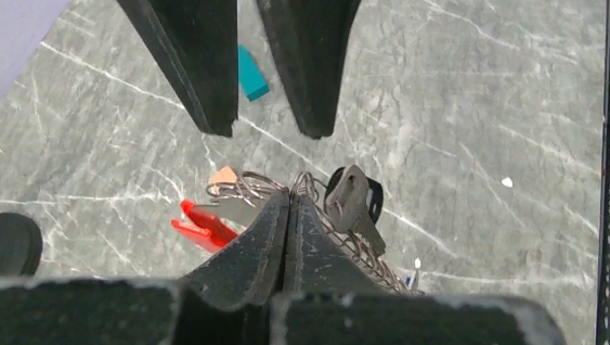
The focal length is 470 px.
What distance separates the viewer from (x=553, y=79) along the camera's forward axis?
1.436 feet

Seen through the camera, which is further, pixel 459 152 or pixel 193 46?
pixel 459 152

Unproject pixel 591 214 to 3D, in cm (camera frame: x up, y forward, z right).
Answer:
(-3.4, 37.6, 23.3)

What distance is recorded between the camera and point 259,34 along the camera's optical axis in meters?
0.56

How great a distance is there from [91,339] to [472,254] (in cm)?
38.9

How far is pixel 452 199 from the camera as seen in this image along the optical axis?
411 mm

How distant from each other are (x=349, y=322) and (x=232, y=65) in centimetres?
10.9

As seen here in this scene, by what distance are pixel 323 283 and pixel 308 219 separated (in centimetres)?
3.8

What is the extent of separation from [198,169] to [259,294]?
16.97 inches

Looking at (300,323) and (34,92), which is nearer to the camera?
(300,323)

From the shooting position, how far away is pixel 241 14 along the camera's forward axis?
1.914 ft

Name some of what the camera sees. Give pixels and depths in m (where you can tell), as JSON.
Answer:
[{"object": "keyring", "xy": [258, 188]}, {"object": "key", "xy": [350, 199]}, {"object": "tan block", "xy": [223, 175]}, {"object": "teal block", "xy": [250, 75], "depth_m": 0.518}, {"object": "red clip", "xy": [202, 224]}]

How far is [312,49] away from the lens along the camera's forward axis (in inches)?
3.89

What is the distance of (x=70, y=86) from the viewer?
0.60m

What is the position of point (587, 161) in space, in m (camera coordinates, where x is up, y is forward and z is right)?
(0.010, 0.396, 0.243)

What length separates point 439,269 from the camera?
387 millimetres

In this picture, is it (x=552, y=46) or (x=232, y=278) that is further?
(x=552, y=46)

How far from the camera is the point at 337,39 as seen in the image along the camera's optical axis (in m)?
0.11
